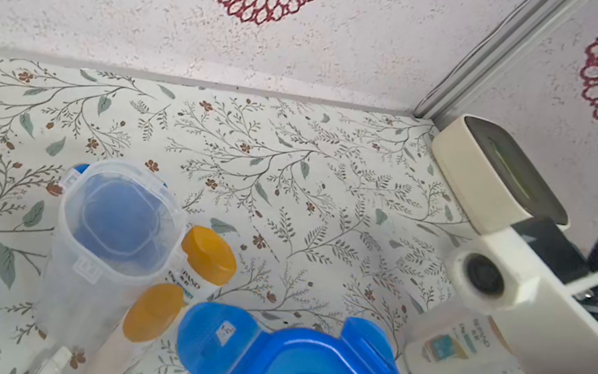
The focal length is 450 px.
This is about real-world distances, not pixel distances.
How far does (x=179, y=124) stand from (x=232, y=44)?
160 millimetres

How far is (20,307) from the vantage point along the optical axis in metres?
0.312

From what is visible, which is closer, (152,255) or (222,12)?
(152,255)

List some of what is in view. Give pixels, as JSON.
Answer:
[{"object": "empty clear jar", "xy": [107, 239]}]

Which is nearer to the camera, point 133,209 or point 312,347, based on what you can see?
point 312,347

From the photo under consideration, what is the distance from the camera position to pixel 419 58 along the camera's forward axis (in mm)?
840

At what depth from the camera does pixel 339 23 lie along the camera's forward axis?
0.692 metres

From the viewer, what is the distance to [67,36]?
481 millimetres

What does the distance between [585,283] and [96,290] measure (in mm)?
233

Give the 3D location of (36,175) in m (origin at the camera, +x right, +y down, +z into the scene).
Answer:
(-0.248, -0.009, 0.377)

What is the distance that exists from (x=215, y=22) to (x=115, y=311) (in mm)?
419

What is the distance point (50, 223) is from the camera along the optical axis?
36.1cm

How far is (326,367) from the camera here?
0.180 metres

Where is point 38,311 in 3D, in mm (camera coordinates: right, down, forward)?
(-194, 90, 302)

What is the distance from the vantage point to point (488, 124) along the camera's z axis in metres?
0.873

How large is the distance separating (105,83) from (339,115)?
381 mm

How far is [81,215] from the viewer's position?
244 mm
